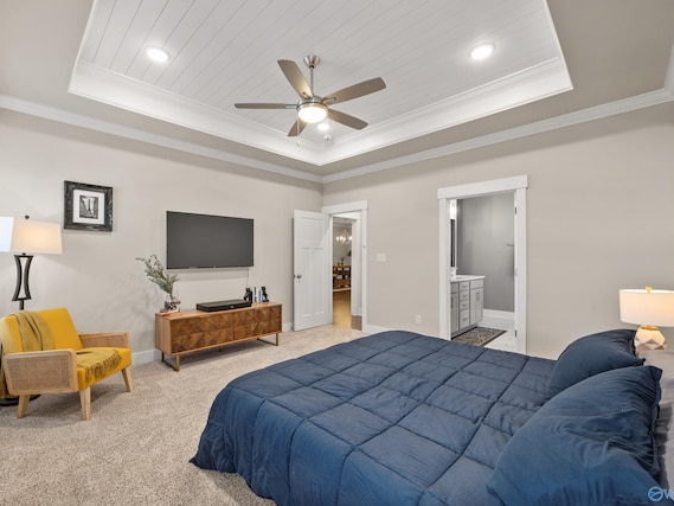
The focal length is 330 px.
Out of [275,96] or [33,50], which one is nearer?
[33,50]

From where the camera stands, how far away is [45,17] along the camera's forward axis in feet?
6.44

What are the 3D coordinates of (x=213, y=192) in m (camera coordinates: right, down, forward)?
(-1.71, -0.83, 4.42)

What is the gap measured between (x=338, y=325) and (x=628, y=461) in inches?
202

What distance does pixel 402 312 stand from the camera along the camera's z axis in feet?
15.8

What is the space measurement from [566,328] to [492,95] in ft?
8.40

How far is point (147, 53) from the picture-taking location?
8.92 feet

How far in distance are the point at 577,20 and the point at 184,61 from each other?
297 cm

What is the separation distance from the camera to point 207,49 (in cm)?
267

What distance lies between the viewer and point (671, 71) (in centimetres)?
267

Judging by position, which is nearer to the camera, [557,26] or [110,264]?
[557,26]

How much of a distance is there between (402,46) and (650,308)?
2.74 meters

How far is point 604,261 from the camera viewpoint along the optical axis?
3345 millimetres

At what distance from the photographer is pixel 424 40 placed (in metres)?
2.66

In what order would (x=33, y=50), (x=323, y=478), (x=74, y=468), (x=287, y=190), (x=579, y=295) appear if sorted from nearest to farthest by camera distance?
(x=323, y=478) → (x=74, y=468) → (x=33, y=50) → (x=579, y=295) → (x=287, y=190)

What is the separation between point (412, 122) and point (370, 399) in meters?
3.46

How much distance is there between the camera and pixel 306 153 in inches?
195

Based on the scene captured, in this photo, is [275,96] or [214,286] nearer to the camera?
[275,96]

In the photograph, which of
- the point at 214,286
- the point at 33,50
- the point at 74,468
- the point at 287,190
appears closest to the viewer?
the point at 74,468

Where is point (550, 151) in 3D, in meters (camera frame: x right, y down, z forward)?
(2.32, -1.11, 3.65)

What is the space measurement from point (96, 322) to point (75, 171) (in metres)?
1.62

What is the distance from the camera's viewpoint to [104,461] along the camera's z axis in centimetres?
194

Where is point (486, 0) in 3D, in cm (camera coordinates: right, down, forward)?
(100, -170, 224)
